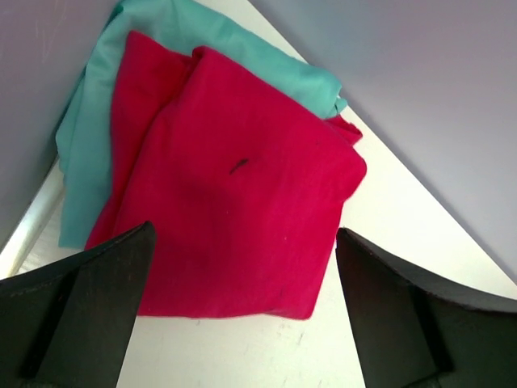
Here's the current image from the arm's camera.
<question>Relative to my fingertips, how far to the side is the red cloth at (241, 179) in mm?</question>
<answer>left 8</answer>
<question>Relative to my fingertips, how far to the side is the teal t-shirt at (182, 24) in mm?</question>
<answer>left 49</answer>
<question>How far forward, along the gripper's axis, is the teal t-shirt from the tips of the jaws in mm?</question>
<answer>149</answer>
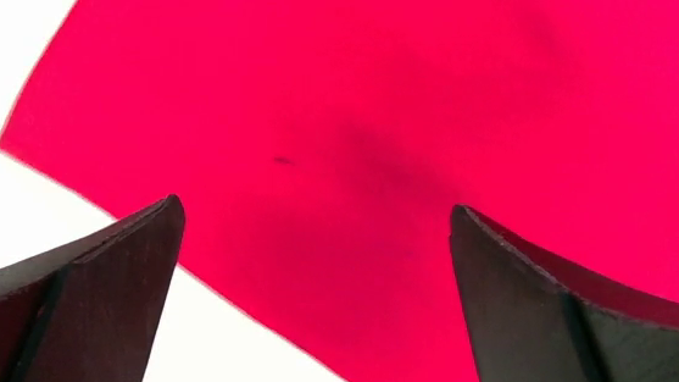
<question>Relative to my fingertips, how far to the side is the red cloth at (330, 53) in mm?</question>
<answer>right 2</answer>
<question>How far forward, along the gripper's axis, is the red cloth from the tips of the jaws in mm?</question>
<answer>158</answer>
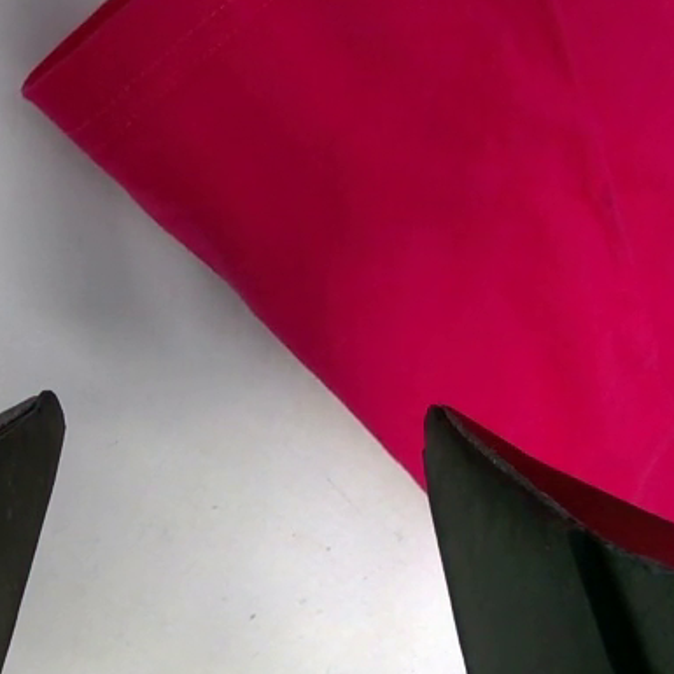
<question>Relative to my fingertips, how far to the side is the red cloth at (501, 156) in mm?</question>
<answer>right 77</answer>
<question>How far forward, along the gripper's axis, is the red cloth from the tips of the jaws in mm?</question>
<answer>97</answer>
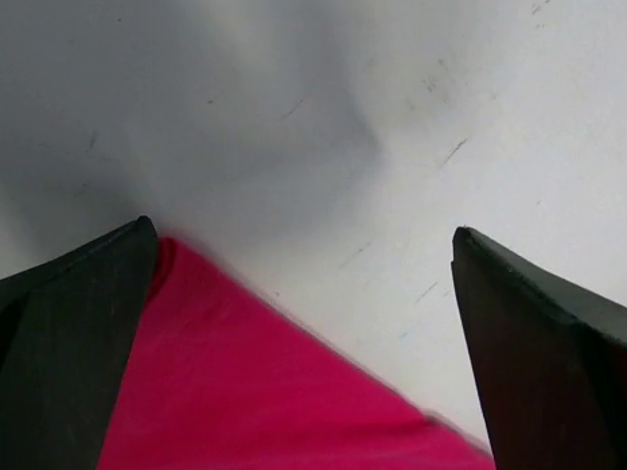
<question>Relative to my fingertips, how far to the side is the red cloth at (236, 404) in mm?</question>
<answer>left 32</answer>
